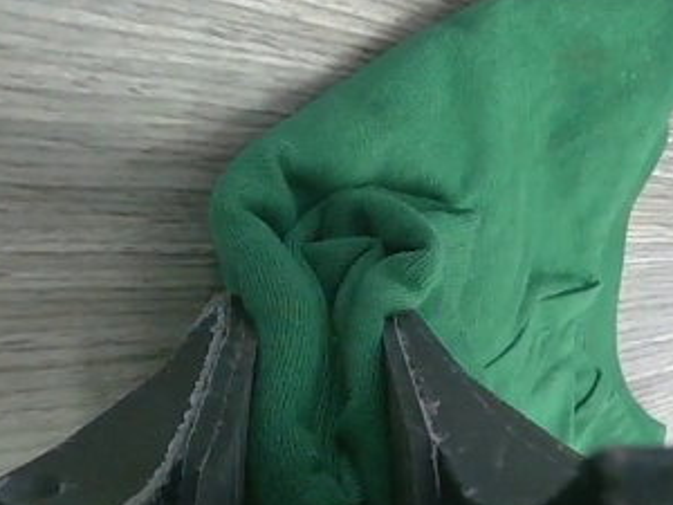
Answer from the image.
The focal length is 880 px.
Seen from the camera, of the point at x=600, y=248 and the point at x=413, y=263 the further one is the point at x=600, y=248.
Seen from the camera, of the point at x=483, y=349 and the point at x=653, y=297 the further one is the point at x=653, y=297.
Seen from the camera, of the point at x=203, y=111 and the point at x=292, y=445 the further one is the point at x=203, y=111.
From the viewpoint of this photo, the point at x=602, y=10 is 0.204 m away.
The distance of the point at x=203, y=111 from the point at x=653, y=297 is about 0.211 m.
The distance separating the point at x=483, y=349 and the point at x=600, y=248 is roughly 0.049 m.
